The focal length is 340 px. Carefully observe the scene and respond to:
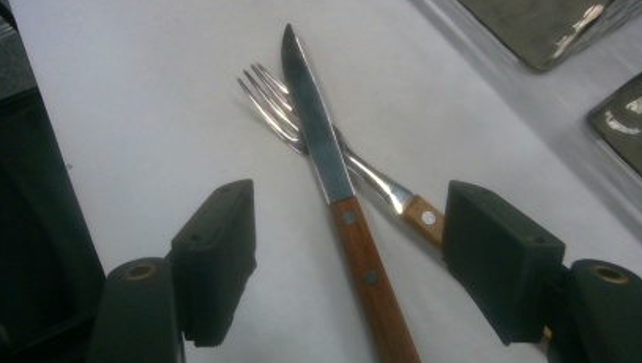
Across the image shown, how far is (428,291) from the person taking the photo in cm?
15.3

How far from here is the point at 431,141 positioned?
0.18 m

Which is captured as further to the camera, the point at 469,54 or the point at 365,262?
the point at 469,54

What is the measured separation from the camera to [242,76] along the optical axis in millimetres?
194

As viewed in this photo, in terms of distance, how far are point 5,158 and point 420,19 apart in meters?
0.29

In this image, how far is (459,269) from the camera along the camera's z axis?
92mm

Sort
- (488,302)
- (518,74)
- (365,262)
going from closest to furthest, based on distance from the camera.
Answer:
(488,302) → (365,262) → (518,74)

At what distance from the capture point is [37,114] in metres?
0.25

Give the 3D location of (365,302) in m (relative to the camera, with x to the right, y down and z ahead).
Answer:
(0.018, 0.050, 0.142)

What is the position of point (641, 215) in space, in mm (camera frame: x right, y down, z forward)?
(152, 16, 163)

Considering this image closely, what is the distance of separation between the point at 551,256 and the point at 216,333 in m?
0.07

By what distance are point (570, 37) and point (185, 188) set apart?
20.2 cm

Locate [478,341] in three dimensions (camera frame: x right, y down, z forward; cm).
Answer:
(6.7, 6.8, 14.5)

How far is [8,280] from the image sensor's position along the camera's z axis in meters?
0.19

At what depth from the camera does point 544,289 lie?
2.68 inches

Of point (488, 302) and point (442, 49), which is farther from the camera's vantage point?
point (442, 49)

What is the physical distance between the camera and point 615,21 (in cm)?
18.2

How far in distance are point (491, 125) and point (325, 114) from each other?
88mm

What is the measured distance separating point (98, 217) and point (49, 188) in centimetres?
9.0

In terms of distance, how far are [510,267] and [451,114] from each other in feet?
0.42

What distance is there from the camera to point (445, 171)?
0.566 feet

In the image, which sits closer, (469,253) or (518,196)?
(469,253)

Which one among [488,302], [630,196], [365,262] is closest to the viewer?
[488,302]
